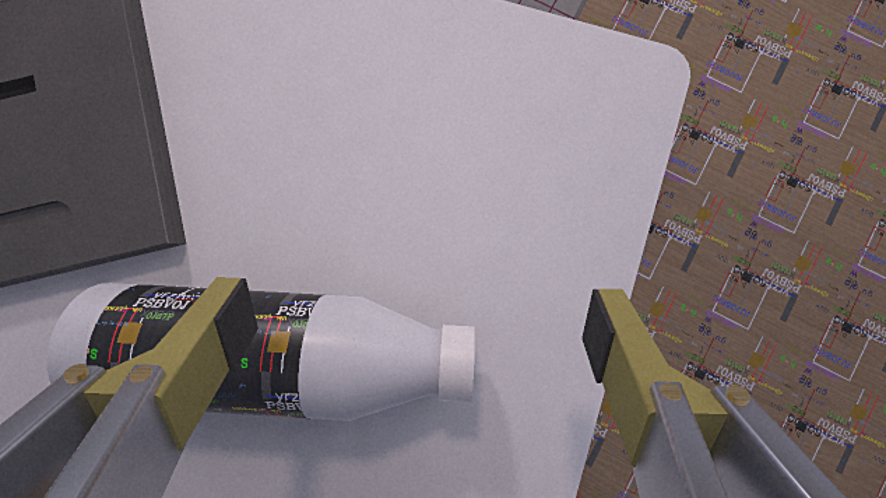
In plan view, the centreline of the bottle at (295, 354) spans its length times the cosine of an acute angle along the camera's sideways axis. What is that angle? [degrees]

3

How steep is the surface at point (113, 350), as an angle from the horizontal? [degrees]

6

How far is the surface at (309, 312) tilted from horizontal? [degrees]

53

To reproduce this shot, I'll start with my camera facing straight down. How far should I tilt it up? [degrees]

2

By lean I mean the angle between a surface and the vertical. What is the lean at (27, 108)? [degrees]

90

